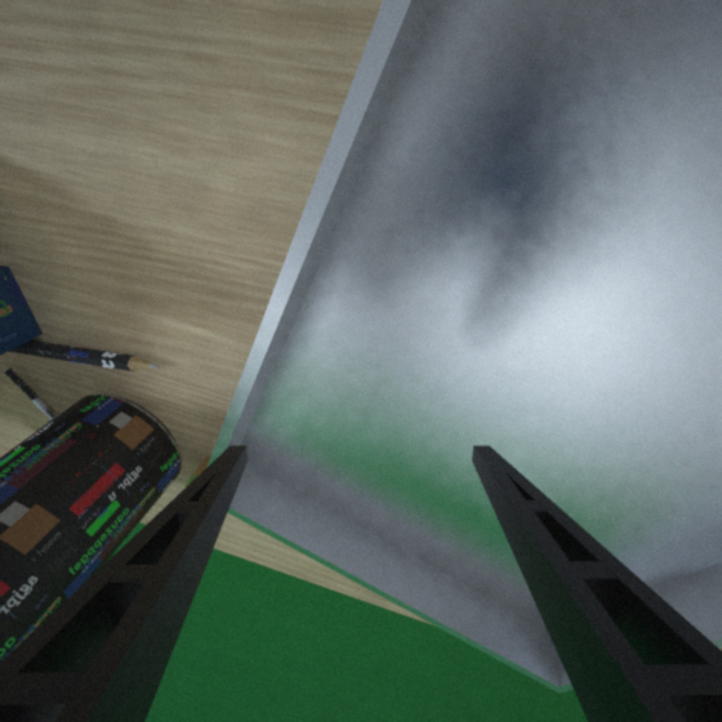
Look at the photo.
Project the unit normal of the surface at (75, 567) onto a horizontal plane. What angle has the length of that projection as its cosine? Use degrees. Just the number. 0
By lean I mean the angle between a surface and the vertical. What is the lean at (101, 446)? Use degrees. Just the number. 0
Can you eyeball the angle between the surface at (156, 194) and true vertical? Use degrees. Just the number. 90
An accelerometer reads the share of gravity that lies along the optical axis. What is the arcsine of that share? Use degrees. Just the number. 54
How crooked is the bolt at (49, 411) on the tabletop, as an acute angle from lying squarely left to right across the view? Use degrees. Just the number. 61
